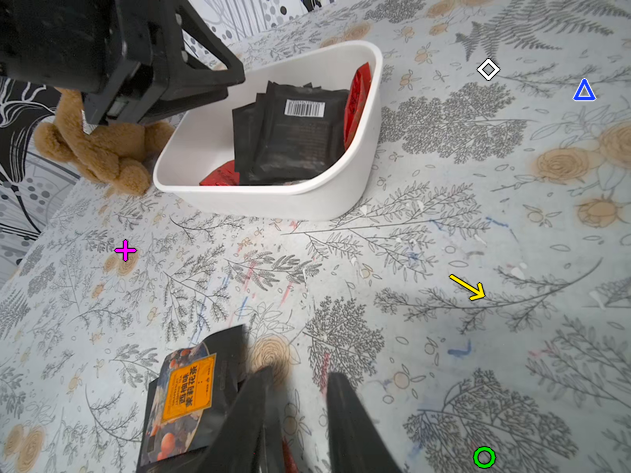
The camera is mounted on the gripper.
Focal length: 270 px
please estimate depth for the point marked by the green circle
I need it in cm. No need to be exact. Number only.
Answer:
15
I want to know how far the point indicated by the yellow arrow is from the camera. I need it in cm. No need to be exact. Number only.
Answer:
18
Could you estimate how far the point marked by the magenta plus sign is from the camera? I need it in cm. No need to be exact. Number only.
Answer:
36
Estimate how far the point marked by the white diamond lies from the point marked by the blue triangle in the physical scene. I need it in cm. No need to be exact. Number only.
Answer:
7
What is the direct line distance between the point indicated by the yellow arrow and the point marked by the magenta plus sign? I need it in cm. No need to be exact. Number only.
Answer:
42
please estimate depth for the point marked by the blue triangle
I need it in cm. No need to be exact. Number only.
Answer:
22
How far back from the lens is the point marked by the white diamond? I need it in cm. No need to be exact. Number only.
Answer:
26
